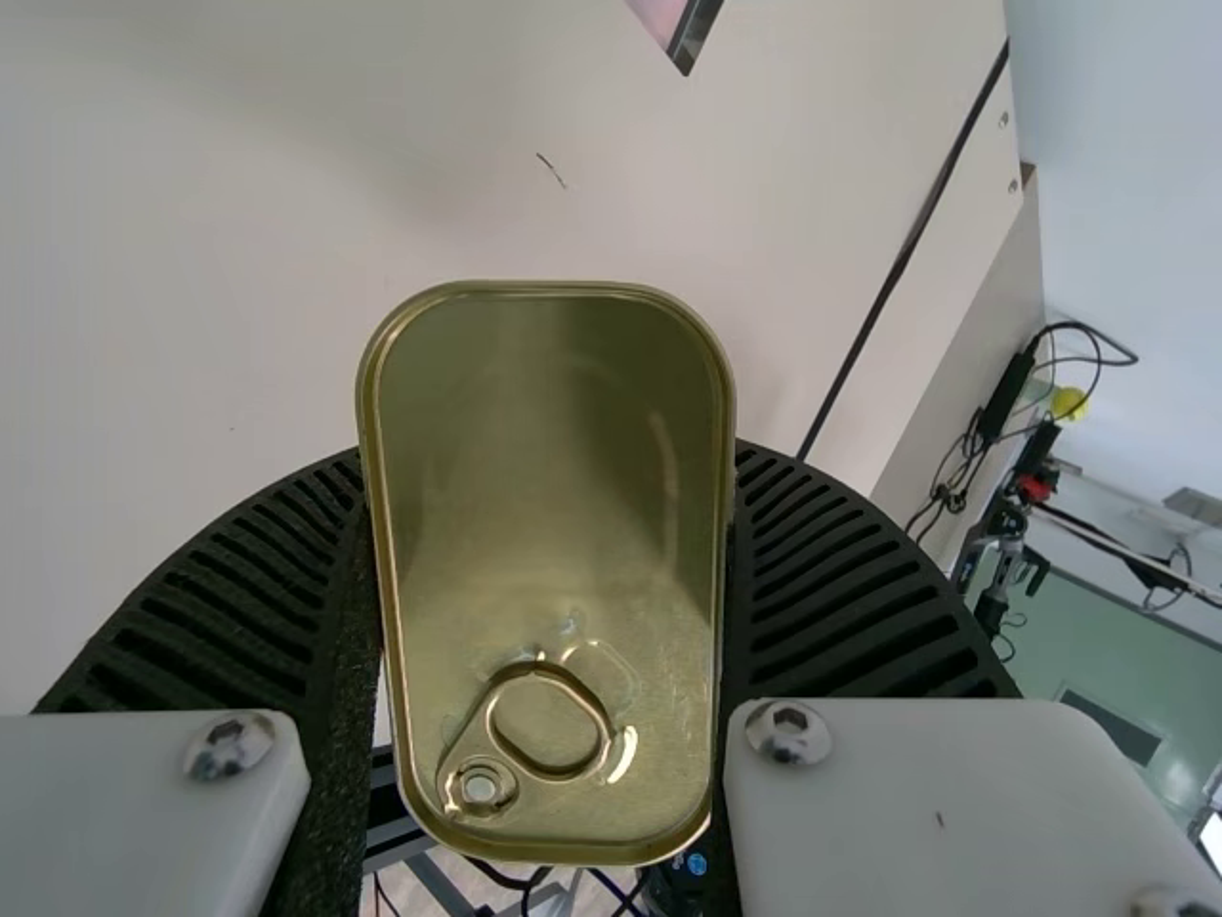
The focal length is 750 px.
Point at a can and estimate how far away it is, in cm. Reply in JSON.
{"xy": [545, 421], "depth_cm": 10.7}
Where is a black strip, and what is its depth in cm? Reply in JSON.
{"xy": [1003, 58], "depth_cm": 62.2}
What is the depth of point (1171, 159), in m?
0.748
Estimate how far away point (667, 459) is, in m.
0.108
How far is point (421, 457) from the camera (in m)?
0.108
